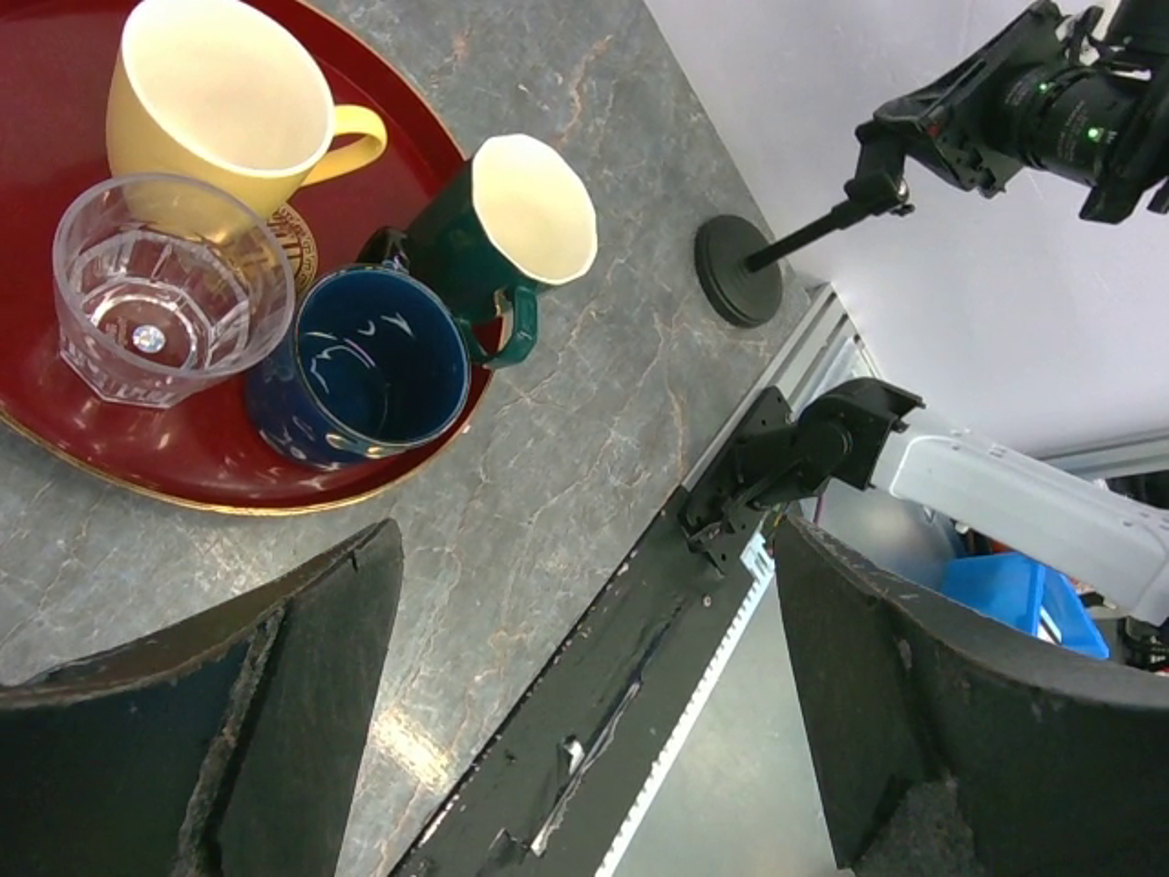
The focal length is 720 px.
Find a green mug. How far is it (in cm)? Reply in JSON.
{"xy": [505, 236], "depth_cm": 36.9}
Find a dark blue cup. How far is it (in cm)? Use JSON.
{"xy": [368, 379], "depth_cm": 40.6}
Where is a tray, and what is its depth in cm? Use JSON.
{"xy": [196, 455], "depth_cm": 34.5}
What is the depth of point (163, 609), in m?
0.33
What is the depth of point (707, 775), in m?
0.53
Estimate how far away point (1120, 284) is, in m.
0.68
